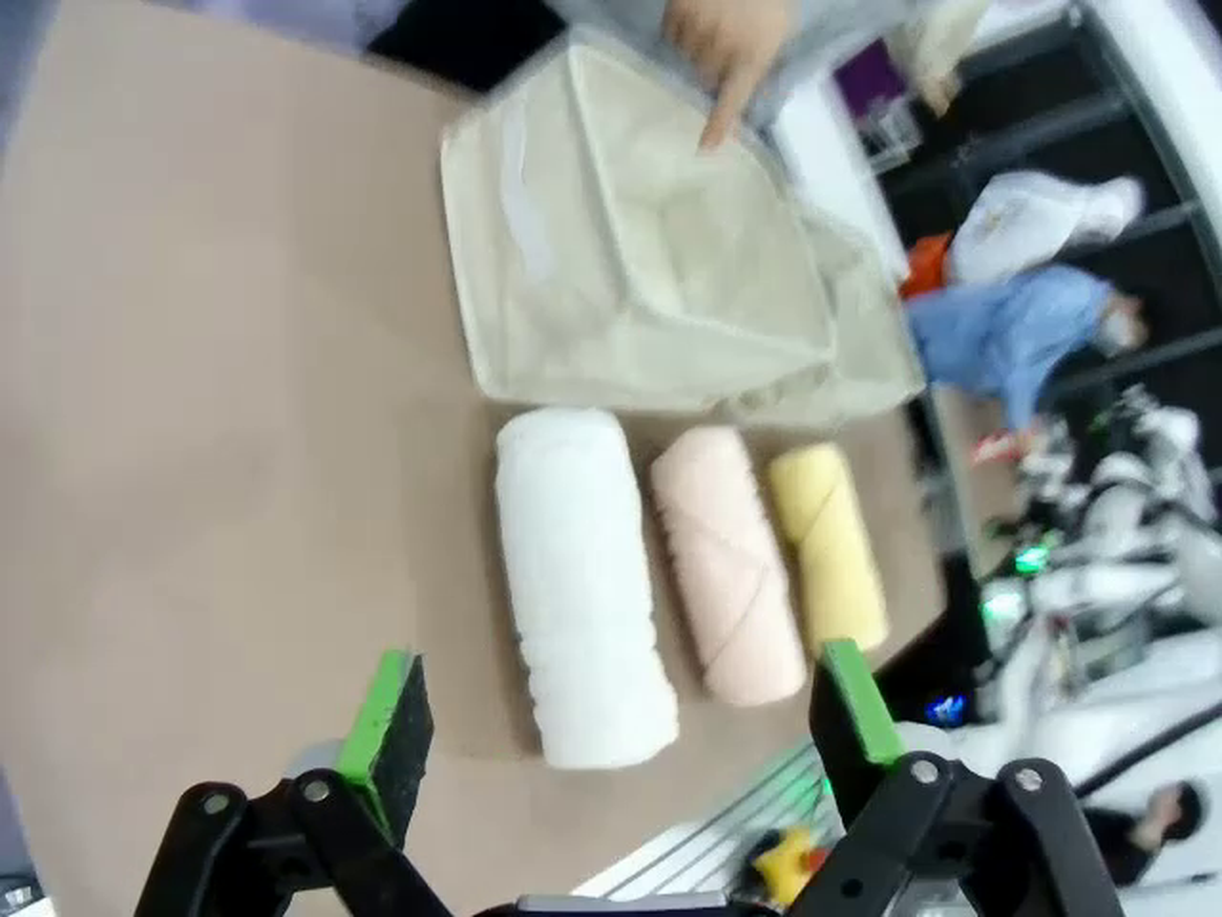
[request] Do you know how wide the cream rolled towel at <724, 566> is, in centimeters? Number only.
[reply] 8.3
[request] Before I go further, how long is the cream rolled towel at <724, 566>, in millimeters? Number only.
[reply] 213
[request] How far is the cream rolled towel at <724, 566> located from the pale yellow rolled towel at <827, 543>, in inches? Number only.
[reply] 7.4
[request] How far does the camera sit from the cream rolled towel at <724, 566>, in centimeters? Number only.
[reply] 50.0
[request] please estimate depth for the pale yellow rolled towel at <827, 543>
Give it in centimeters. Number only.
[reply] 63.9
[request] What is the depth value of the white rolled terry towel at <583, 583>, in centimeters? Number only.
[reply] 37.4
